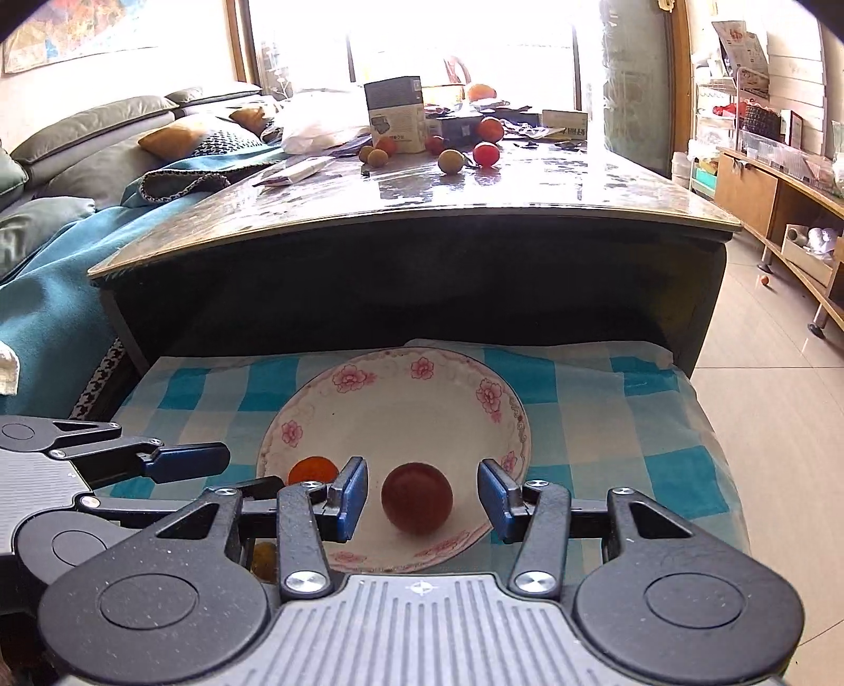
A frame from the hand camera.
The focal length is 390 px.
Q1. Toward which side of the frame must the dark red fruit at (417,499) be moved to get to the blue-checked cloth at (633,422)? Say left or right. Return JSON.
A1. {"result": "right"}

Q2. to bring the flowered plate at (507,422) to the box at (396,114), closer to camera or farther from camera? Return JSON.
A2. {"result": "farther"}

Q3. In terms of the image's left and right, which way does the blue-checked cloth at (633,422) go to reach the box at (396,114)? Return JSON.
A3. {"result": "left"}

Q4. When the blue-checked cloth at (633,422) is the comparison point, does the box at (396,114) sit closer to the camera or farther from it? Return JSON.
A4. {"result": "farther"}

Q5. Direction in the image for moving the blue-checked cloth at (633,422) to the box at (396,114)? Answer up or down. Return JSON.
A5. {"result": "up"}

Q6. On screen, must the flowered plate at (507,422) move down or up to reach the box at (396,114)? Return JSON.
A6. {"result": "up"}

Q7. Is the 0.02 metres opening of the gripper too small for the dark red fruit at (417,499)? Return JSON.
A7. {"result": true}

Q8. If the box at (396,114) is the reference, is the dark red fruit at (417,499) closer to the camera or farther away? Return JSON.
A8. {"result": "closer"}

